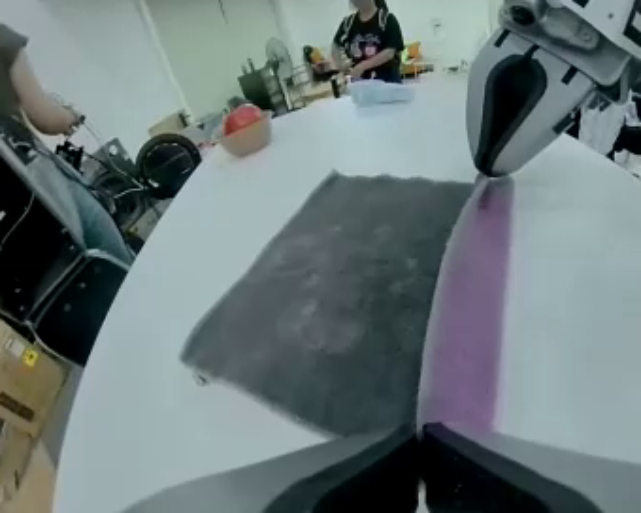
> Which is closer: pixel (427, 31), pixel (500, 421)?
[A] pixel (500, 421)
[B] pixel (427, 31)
A
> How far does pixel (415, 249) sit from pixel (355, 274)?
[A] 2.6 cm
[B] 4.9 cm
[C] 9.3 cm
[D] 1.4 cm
B
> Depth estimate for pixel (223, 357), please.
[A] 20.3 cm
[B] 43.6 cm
A
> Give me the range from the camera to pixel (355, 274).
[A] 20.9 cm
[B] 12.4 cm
A
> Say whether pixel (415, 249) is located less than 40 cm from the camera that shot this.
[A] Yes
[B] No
A
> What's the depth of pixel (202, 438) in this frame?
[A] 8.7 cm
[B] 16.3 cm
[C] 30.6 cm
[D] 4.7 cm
B
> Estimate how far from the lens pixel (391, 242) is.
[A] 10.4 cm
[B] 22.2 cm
B
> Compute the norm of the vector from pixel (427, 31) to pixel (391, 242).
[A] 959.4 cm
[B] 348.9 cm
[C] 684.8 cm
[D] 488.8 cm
C
